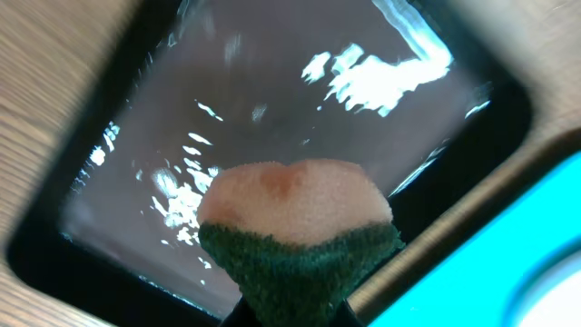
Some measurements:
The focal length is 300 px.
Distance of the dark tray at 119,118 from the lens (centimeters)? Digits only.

18

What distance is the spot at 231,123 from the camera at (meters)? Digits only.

0.18

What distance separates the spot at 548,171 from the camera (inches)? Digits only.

8

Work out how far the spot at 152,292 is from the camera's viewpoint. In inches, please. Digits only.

9

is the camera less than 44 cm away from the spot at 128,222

Yes.

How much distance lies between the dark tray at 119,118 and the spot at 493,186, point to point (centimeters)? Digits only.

25

